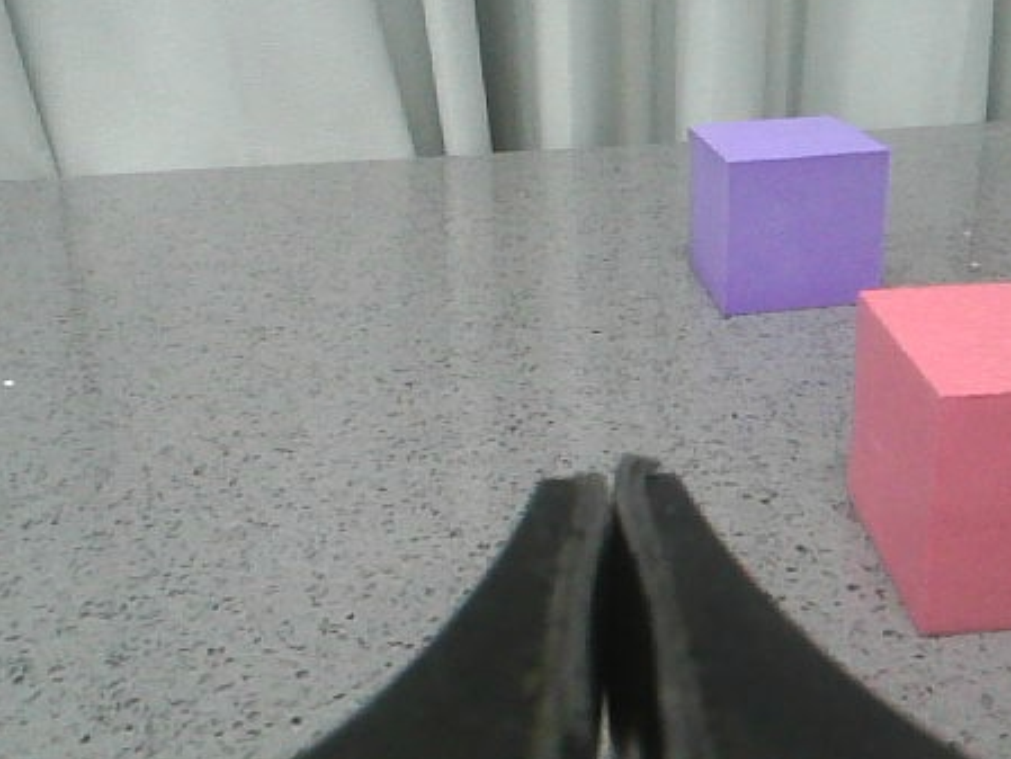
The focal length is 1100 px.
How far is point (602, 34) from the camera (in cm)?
66.5
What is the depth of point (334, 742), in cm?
6.8
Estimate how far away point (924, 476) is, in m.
0.234
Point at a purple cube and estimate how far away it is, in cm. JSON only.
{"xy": [791, 190], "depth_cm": 39.6}
